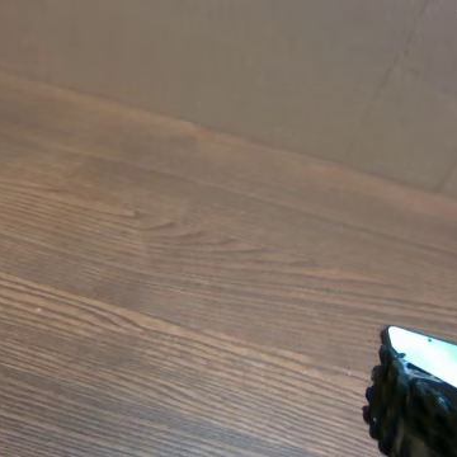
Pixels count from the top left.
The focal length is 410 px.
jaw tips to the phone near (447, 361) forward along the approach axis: 18 centimeters.
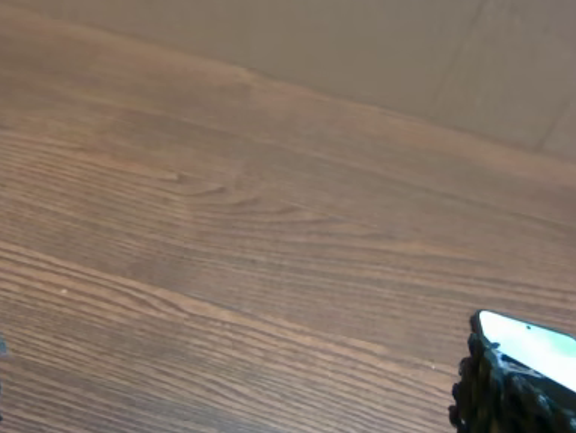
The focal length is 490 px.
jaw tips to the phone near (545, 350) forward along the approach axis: 18 centimeters.
